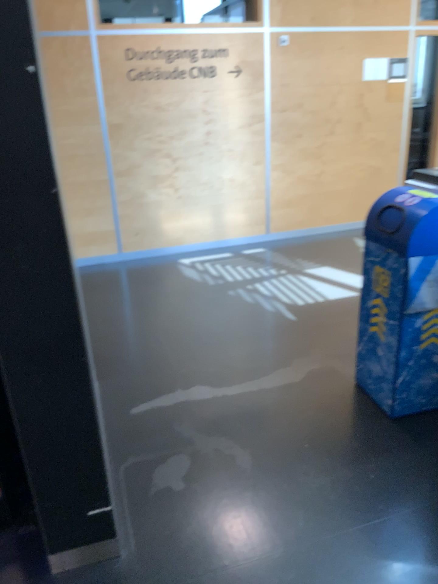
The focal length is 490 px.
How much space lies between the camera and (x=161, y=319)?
366 centimetres

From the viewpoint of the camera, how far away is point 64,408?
61.2 inches

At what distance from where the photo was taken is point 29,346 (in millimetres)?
1445

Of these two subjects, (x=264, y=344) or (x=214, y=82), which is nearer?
(x=264, y=344)

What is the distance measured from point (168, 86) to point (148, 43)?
0.40 meters

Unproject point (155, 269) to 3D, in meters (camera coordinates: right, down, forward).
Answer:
(-0.61, -0.16, 4.77)

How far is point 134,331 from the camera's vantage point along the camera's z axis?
11.5 ft

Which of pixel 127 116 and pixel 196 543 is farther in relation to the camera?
pixel 127 116

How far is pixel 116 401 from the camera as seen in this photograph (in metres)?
2.71

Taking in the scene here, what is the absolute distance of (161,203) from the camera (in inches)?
196

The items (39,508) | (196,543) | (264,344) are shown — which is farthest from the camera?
(264,344)

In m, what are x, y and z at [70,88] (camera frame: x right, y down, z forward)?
(-1.31, -1.74, 4.36)

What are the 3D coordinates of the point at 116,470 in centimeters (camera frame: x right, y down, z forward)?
(-45, 82, 220)

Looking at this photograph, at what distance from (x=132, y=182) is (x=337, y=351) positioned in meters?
2.75

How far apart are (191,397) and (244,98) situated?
3.31 meters

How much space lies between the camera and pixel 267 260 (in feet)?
16.3

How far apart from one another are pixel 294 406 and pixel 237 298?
1.46 meters

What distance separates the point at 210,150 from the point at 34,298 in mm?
3834

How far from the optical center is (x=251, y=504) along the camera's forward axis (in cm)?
200

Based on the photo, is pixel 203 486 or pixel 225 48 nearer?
pixel 203 486

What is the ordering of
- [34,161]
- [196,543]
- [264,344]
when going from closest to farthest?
[34,161] → [196,543] → [264,344]

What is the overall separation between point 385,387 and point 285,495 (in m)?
0.78

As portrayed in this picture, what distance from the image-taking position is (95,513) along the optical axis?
5.65 feet
